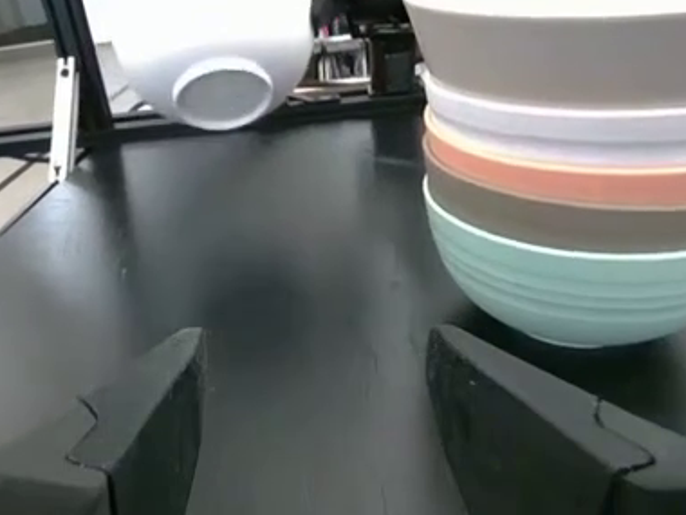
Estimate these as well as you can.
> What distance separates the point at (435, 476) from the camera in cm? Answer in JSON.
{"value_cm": 24.4}
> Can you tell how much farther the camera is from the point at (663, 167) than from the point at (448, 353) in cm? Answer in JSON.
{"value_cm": 11.4}
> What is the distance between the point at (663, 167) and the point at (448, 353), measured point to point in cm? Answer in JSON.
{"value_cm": 15.2}
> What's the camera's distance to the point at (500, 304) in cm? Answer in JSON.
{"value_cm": 26.8}
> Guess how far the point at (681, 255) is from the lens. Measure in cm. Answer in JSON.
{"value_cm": 22.8}
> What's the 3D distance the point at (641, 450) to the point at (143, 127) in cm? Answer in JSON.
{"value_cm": 67.8}
